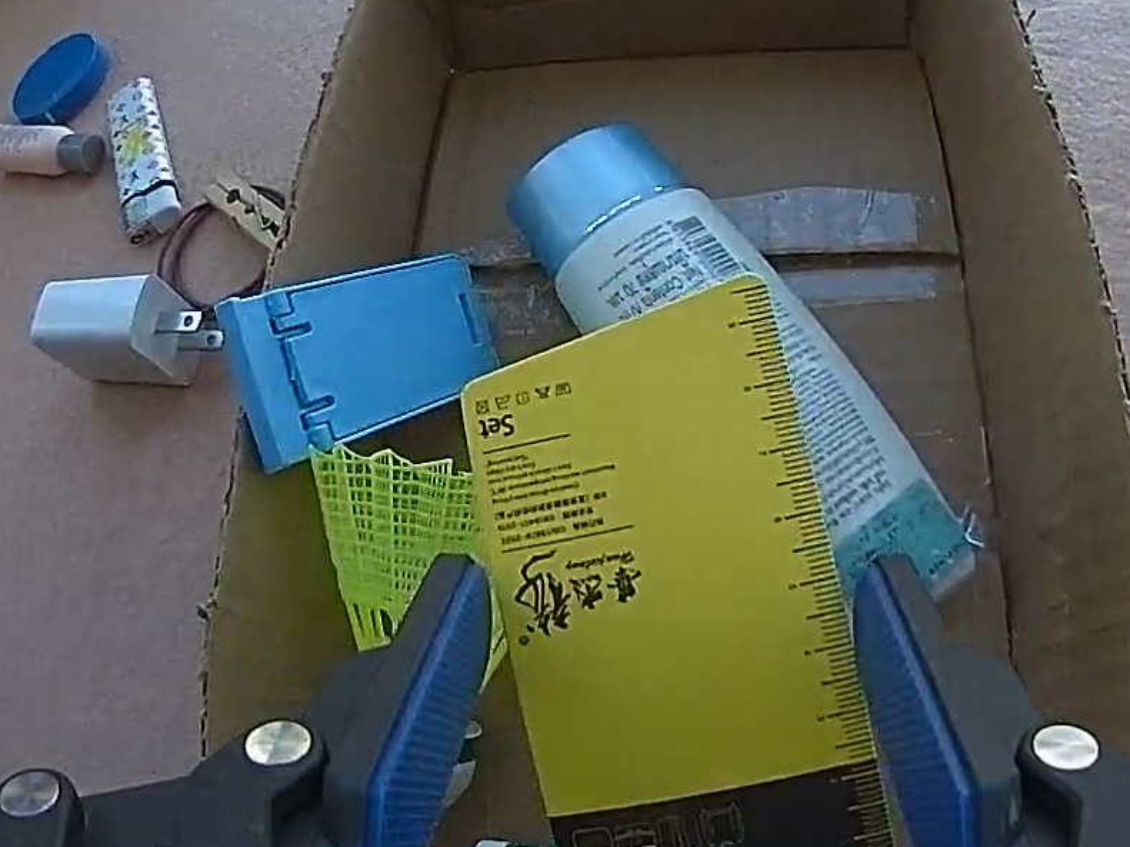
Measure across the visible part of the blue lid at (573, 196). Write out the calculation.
Physical size ≈ 4.0 cm
Edge pixels: (522, 232), (651, 144)
Size in pixels = sqrt((651 - 522)^2 + (232 - 144)^2) = 156 px
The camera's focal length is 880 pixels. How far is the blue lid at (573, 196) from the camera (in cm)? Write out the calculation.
Distance from the camera = focal length * physical size / size in pixels = 880 * 4.0 / 156 = 22.6 cm
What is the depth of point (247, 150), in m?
0.285
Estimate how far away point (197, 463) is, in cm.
23.3
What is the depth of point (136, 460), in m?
0.236
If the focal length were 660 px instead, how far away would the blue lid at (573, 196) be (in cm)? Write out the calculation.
Distance from the camera = focal length * physical size / size in pixels = 660 * 4.0 / 156 = 16.9 cm
